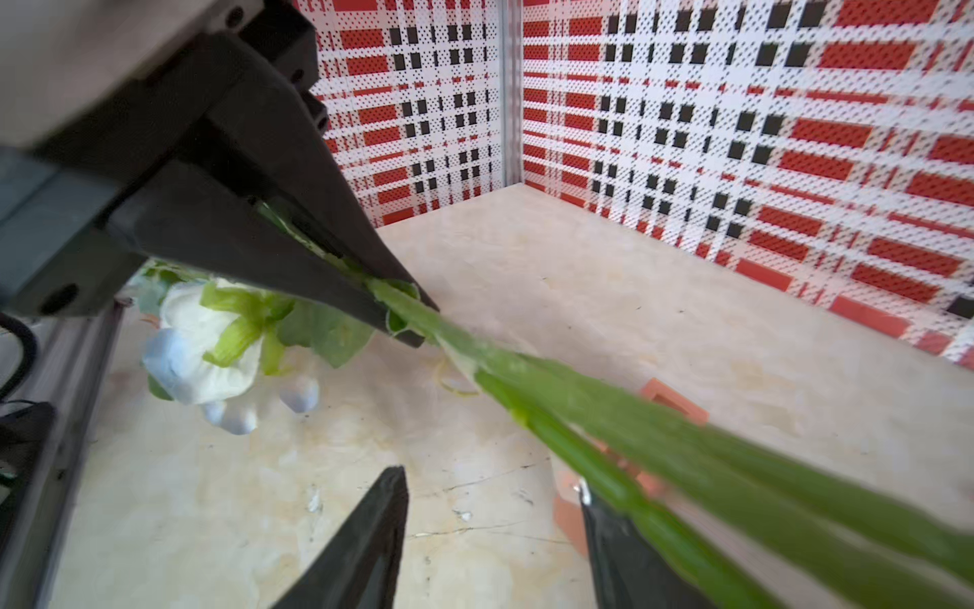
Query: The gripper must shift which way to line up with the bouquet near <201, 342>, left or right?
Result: Left.
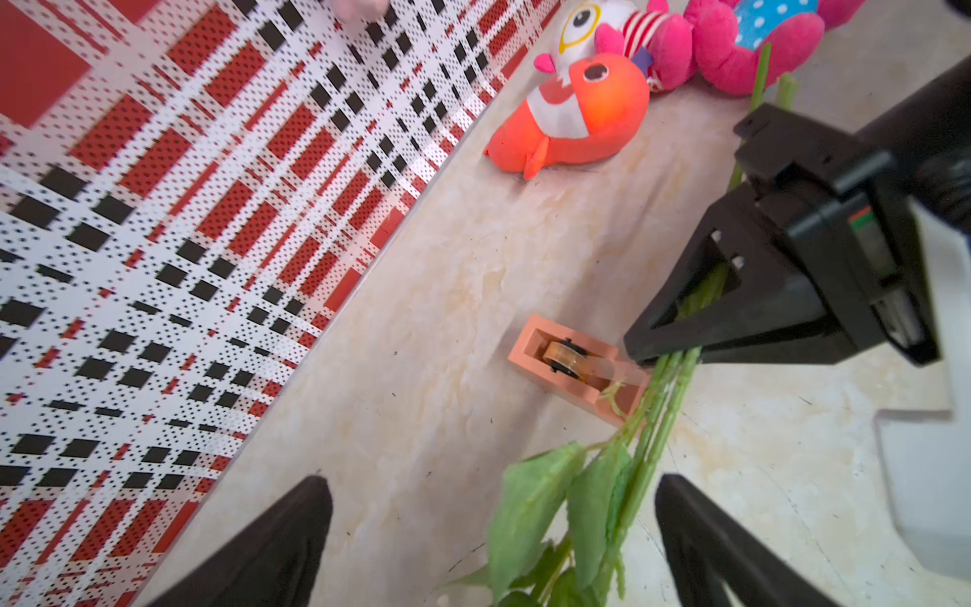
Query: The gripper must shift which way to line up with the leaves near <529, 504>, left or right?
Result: Right.
